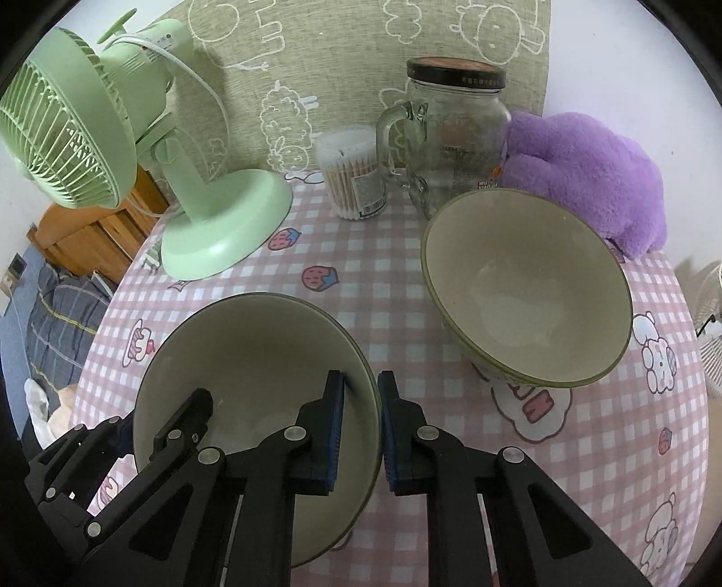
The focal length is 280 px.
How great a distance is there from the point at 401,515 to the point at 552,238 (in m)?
0.191

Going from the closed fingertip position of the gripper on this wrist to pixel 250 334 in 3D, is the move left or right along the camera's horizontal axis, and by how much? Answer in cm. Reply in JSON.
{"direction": "left", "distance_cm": 5.9}

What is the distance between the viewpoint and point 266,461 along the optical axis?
6.5 centimetres

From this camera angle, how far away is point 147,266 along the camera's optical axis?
27.4 cm

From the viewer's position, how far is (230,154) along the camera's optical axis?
11.92 inches

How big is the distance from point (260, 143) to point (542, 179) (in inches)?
12.56

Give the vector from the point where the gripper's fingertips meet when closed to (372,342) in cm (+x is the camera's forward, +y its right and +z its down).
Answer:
(5.6, 0.8, -1.4)

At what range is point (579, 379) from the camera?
0.087 meters

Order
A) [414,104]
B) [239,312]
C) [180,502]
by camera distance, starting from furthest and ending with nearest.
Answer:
[414,104] > [239,312] > [180,502]

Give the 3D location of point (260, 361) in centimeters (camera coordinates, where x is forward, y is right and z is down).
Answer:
(14.8, -5.6, 2.9)

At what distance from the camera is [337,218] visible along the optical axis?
257mm

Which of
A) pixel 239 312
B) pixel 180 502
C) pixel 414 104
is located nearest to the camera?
pixel 180 502

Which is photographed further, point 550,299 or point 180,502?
point 550,299

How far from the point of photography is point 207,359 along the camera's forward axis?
138 mm

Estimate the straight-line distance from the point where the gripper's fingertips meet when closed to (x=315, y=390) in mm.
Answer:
28

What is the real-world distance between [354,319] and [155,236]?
0.325m

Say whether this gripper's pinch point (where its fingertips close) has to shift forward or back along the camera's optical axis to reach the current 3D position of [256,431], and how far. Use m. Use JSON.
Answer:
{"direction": "forward", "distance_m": 0.019}

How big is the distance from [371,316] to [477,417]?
0.099 m

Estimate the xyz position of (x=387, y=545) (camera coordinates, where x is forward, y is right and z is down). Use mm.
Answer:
(116, 17, 135)

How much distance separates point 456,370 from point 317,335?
0.312ft

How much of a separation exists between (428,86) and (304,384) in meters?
0.202

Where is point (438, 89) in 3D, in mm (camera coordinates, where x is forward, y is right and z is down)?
(134, 52, -143)

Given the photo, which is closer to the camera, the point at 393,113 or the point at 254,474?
the point at 254,474

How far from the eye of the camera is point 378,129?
18.2cm

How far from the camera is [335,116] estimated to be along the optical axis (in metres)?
0.253

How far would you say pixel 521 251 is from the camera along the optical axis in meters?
0.155
